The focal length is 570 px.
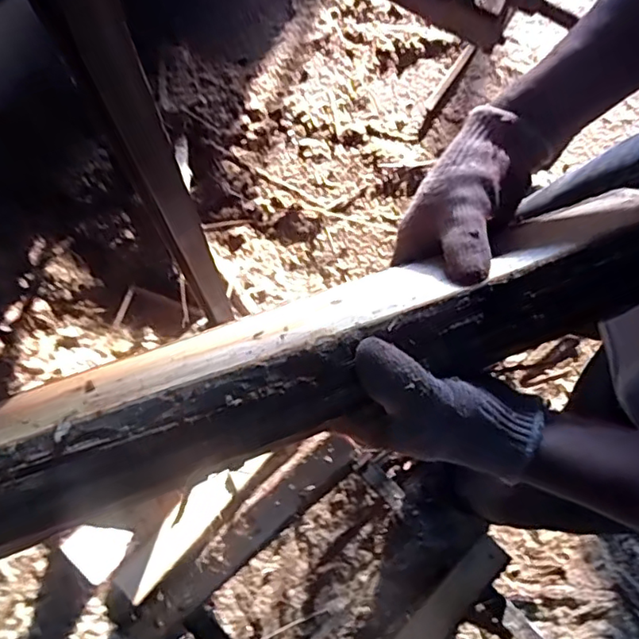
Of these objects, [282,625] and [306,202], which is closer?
[282,625]

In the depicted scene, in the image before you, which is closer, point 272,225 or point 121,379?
point 121,379

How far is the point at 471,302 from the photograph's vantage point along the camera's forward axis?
1.190 ft

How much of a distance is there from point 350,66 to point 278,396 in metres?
1.34

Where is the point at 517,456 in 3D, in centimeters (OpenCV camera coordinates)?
(12.5, 8.6, 35.4)

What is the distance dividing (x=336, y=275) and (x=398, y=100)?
0.48m

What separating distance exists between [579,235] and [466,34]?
349mm

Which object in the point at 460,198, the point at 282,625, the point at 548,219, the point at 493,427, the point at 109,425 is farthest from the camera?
the point at 282,625

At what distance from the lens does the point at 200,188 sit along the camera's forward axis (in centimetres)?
135.4

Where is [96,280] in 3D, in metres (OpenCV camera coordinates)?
(-0.503, -0.086, 1.296)

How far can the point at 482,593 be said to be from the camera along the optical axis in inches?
38.08

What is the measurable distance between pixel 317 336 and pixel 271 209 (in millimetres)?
1063

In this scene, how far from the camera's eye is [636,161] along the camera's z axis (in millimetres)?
591

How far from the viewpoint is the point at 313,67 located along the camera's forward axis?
148.0cm

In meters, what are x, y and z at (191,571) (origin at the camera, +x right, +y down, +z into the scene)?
(-0.213, 0.421, 0.924)

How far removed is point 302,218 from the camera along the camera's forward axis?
1.37 meters

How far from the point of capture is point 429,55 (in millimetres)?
1477

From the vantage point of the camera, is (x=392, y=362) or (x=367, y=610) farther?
(x=367, y=610)

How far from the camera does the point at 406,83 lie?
1.47m

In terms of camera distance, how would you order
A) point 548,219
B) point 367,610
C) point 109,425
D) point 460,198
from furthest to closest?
1. point 367,610
2. point 548,219
3. point 460,198
4. point 109,425

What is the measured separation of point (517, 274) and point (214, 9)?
1.50m

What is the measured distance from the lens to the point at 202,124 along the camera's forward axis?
53.38 inches

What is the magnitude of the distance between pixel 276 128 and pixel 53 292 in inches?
25.57
